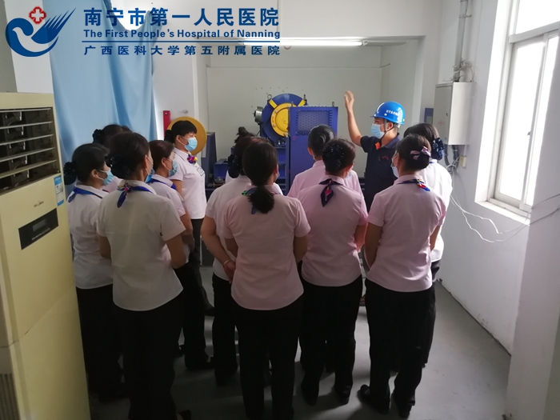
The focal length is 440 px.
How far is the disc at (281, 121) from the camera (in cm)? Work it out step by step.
Opposite edges: (287, 102), (282, 136)
True span ≈ 38.5 cm
Span in the image = √((287 − 282)² + (136 − 102)²) = 34 px
Depth = focal length × true span / span in the image = 440 × 38.5 / 34 = 498.2 cm
